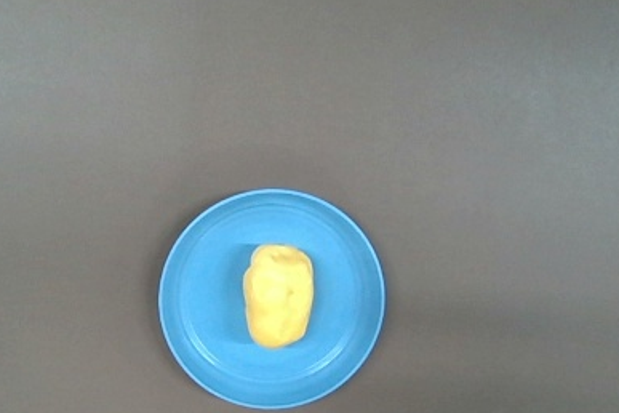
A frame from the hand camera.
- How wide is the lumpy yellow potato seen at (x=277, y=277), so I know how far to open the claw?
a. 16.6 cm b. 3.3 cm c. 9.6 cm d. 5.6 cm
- d.
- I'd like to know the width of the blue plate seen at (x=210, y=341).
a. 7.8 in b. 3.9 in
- a.
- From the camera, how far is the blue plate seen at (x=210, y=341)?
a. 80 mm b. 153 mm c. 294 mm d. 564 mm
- d.
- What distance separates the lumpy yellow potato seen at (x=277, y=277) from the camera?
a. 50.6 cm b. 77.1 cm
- a.
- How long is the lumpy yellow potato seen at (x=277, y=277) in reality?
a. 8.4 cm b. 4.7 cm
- a.
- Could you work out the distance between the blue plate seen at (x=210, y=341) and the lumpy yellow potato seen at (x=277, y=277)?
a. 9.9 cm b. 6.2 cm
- a.
